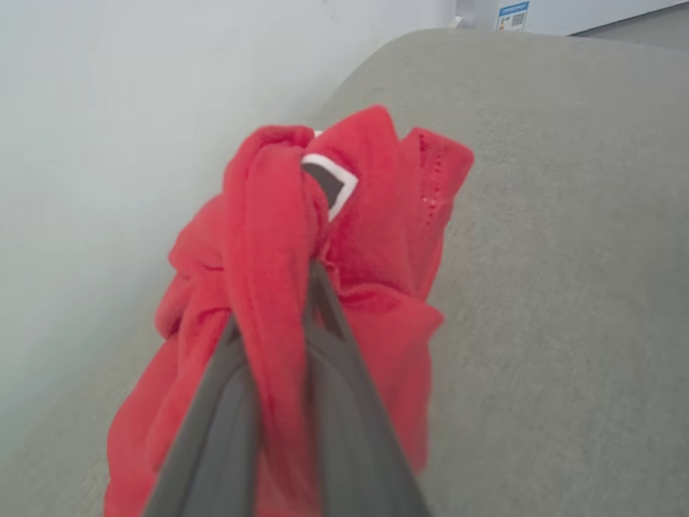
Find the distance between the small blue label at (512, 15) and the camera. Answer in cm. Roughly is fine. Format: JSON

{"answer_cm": 114}

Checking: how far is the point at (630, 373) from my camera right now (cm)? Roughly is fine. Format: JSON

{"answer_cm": 26}

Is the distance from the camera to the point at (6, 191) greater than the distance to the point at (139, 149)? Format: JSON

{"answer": false}

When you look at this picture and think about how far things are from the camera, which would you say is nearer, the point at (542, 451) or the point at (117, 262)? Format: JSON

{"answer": "point at (542, 451)"}

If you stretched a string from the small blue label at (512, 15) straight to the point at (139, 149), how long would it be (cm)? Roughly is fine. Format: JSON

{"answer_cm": 109}

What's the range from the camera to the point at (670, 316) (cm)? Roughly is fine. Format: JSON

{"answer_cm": 28}

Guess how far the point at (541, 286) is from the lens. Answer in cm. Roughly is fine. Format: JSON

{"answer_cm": 30}

